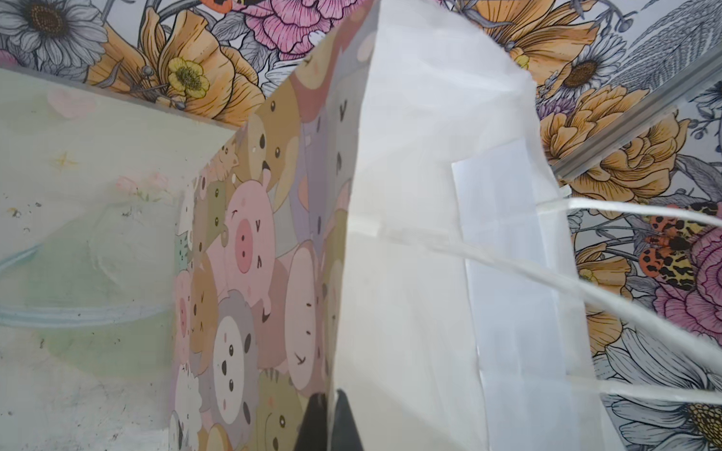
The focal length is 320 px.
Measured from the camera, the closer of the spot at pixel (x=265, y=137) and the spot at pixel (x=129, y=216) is the spot at pixel (x=265, y=137).
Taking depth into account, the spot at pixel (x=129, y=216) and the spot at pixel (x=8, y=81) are 223 millimeters apart.
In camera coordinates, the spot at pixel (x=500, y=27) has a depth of 524 millimeters.
